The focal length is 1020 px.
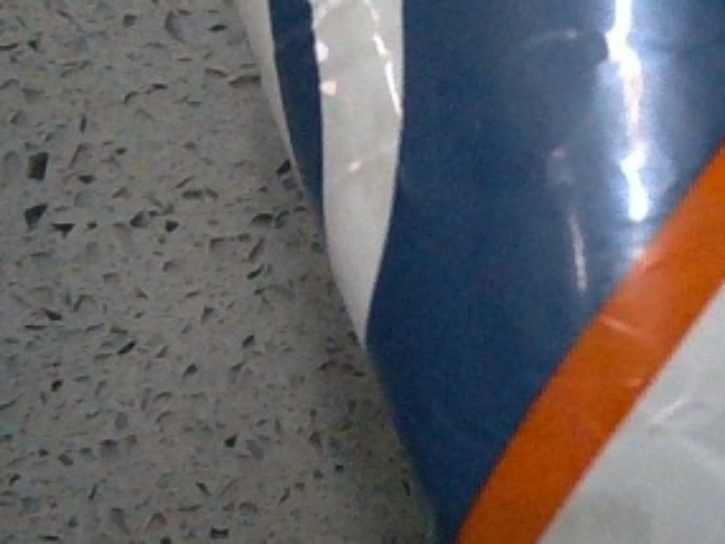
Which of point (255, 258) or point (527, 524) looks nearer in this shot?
point (527, 524)

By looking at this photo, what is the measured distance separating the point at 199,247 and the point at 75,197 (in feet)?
0.051

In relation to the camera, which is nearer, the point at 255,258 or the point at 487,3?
the point at 487,3

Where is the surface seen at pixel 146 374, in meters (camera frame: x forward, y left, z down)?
(0.119, 0.025, 0.012)

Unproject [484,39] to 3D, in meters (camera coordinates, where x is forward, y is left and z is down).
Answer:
(0.062, -0.007, -0.014)

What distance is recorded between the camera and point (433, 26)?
0.208 ft

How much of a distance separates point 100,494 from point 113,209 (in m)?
0.032

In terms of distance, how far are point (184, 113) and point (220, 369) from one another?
0.102ft

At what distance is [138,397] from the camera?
0.387 ft

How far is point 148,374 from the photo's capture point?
0.390 feet

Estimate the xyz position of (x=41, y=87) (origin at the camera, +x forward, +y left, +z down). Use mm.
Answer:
(116, 35, -20)

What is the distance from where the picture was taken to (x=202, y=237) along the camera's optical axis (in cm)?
12.4

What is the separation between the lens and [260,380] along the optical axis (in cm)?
12.7

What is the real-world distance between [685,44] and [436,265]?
20 millimetres

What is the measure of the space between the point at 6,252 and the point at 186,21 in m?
0.036

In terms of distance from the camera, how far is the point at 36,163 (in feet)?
0.377

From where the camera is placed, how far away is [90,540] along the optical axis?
0.113m

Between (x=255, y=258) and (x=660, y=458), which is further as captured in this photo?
(x=255, y=258)

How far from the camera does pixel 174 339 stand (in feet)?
0.397

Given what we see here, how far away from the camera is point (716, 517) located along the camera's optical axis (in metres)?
0.057
